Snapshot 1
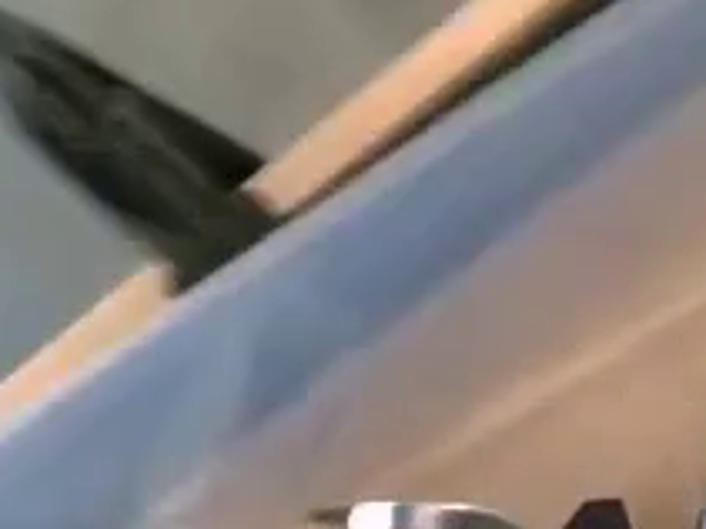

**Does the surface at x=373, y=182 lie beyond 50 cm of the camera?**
Nope

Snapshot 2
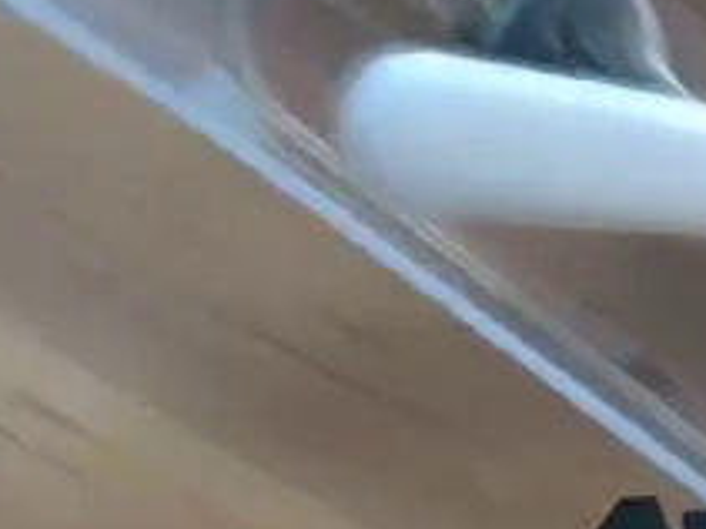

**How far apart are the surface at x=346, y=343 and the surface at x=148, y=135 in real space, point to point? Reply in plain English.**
The surface at x=148, y=135 lies at a distance from the surface at x=346, y=343 of about 3.9 cm.

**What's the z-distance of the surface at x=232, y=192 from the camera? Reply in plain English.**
The z-distance from the camera to the surface at x=232, y=192 is 15.9 cm.

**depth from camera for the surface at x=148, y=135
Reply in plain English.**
The distance from the camera to the surface at x=148, y=135 is 16.0 cm.

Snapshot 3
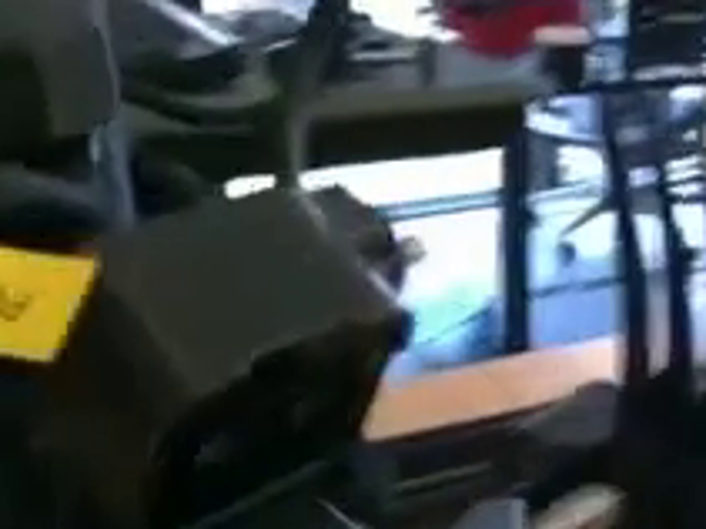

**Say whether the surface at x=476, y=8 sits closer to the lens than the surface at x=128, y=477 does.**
Nope

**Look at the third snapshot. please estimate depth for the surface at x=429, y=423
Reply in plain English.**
The surface at x=429, y=423 appears at a camera distance of 64.5 cm.

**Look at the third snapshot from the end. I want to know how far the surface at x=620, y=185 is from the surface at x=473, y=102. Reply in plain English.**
distance from the surface at x=620, y=185 to the surface at x=473, y=102 is roughly 3.3 cm

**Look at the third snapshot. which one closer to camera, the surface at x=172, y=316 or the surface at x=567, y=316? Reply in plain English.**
In the comparison between the surface at x=172, y=316 and the surface at x=567, y=316, the closer to the camera is the surface at x=172, y=316.

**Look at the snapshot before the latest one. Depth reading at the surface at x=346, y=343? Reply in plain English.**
The range from the camera to the surface at x=346, y=343 is 15.6 cm.

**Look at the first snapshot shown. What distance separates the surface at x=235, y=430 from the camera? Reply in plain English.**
Relative to the camera, the surface at x=235, y=430 sits at a depth of 22.7 cm.

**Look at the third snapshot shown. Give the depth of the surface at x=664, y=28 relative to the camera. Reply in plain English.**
From the lens, the surface at x=664, y=28 is about 215.6 cm away.

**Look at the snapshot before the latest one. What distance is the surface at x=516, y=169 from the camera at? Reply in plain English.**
Looking through the camera, the surface at x=516, y=169 is about 12.7 cm away.

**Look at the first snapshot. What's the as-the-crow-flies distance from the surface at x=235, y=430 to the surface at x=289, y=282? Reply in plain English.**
A straight line from the surface at x=235, y=430 to the surface at x=289, y=282 would be 3.4 cm long.

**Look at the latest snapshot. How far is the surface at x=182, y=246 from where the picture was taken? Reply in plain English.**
Measured from the camera, the surface at x=182, y=246 is 17.9 cm away.

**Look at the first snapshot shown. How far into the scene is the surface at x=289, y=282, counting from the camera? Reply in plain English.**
Along the camera's viewing axis, the surface at x=289, y=282 is 21.5 cm out.

